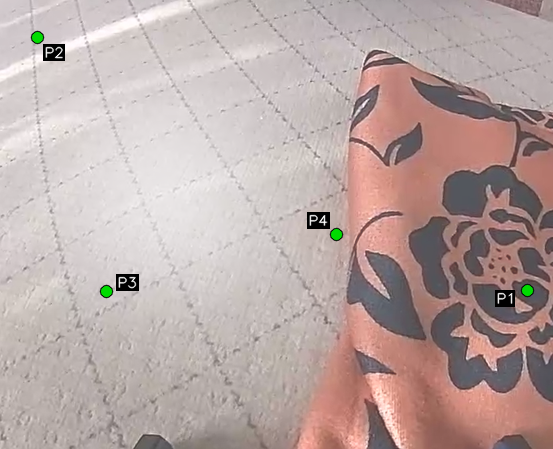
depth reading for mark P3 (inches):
5.8
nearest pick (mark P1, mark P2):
mark P1
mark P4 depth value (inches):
6.5
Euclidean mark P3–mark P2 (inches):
9.1
